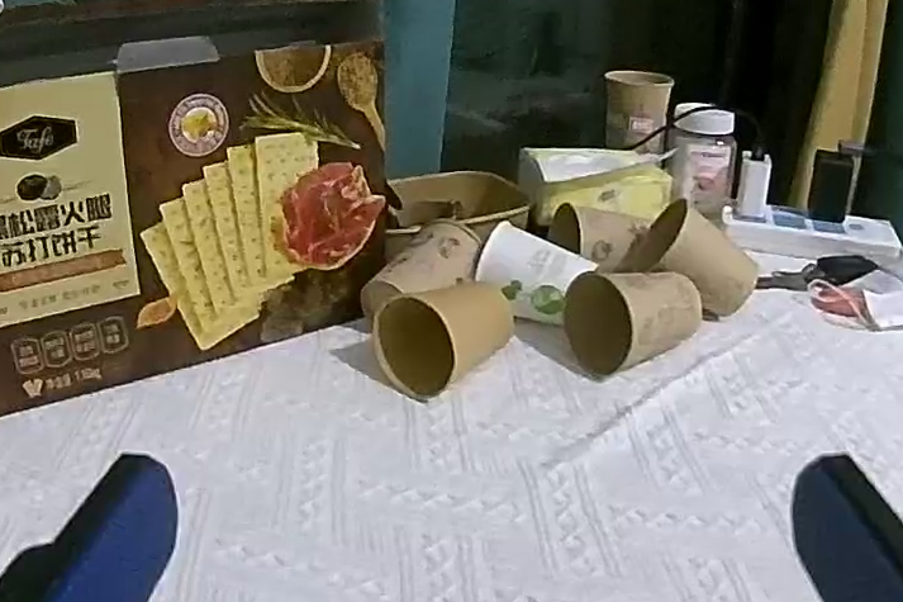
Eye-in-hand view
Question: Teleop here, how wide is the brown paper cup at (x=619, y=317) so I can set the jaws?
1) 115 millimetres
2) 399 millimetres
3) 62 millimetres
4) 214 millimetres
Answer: 3

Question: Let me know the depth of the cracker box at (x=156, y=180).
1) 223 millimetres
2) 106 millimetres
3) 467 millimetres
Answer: 3

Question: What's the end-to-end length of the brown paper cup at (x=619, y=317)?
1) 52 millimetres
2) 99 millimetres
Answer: 2

